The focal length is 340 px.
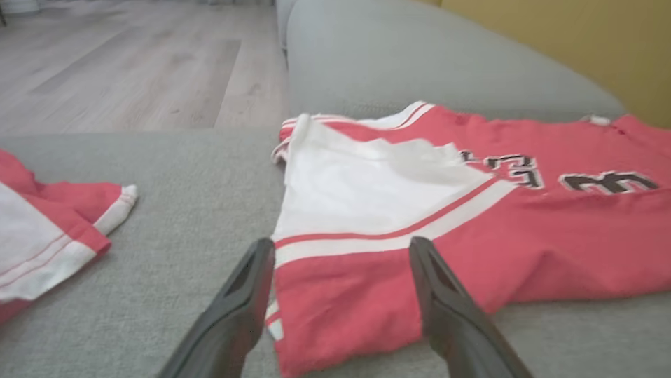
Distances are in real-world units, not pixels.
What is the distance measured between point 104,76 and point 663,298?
180.6 centimetres

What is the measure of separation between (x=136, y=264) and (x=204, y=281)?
0.04m

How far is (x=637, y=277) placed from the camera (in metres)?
0.16

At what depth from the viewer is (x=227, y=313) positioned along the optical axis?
0.07 metres

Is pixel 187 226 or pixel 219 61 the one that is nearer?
pixel 187 226

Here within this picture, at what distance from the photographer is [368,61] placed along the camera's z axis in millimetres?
591

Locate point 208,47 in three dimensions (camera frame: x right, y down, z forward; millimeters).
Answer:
(-696, -773, 1940)

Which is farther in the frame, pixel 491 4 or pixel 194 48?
pixel 194 48

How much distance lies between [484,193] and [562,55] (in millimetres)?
799

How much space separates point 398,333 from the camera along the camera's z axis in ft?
0.43

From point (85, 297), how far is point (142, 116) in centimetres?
120.6

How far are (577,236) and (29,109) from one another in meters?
1.58

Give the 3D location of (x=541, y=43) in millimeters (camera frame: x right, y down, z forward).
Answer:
(517, -366, 874)

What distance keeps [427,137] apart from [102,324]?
0.868 ft

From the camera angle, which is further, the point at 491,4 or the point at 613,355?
the point at 491,4

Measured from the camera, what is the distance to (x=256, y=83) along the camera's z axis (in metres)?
1.51

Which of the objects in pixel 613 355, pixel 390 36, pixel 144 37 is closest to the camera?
pixel 613 355

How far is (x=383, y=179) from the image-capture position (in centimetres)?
21.8

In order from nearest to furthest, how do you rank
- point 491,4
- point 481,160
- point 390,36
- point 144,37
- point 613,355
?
point 613,355 → point 481,160 → point 390,36 → point 491,4 → point 144,37

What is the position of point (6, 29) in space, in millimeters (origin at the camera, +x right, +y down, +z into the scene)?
(-1977, -961, 2053)

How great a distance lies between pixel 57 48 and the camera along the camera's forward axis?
1761mm

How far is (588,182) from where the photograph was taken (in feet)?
0.79

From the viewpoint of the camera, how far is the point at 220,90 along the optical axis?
4.652 feet
